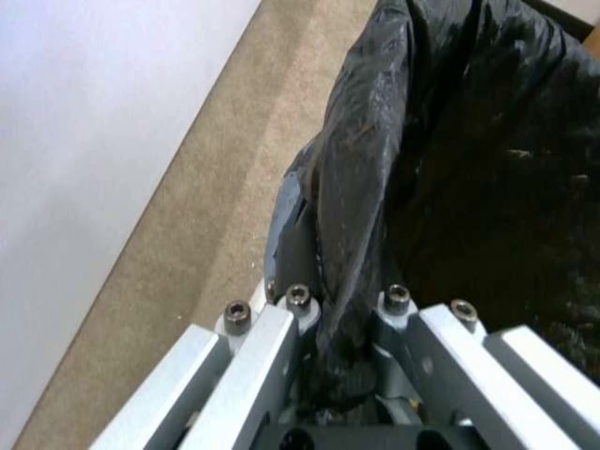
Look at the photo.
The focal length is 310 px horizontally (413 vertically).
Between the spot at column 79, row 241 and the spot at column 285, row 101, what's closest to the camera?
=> The spot at column 79, row 241
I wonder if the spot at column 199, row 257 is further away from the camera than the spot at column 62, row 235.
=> Yes
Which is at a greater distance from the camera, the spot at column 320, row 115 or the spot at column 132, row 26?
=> The spot at column 320, row 115
